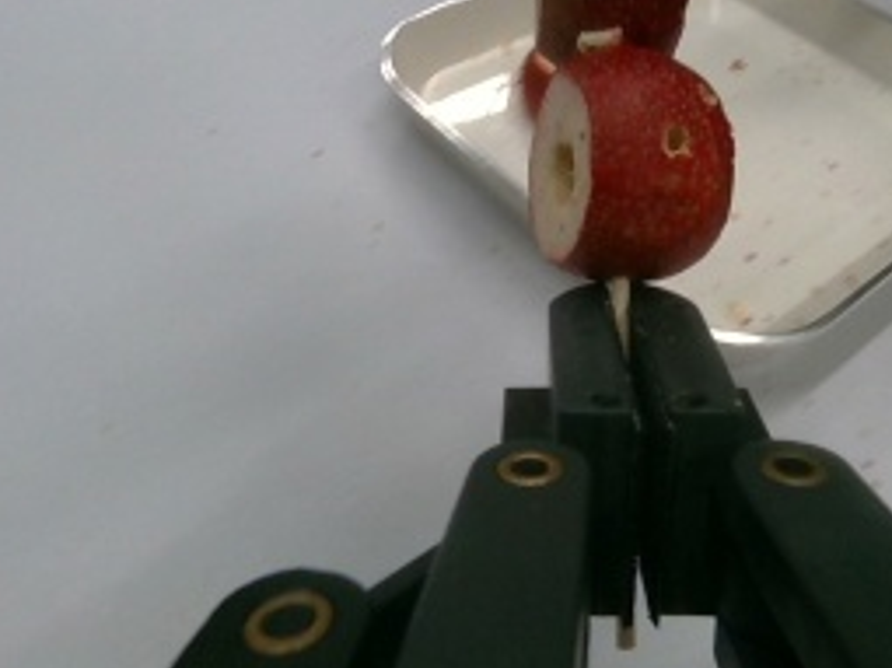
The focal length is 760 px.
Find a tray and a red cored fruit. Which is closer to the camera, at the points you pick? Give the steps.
Tray: pixel (886, 134), depth ≈ 23.2 cm
Red cored fruit: pixel (634, 138), depth ≈ 9.1 cm
Comparison: 9.1 < 23.2
Closer to the camera: red cored fruit
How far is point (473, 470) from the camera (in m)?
0.070
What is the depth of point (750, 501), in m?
0.066
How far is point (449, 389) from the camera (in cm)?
16.7
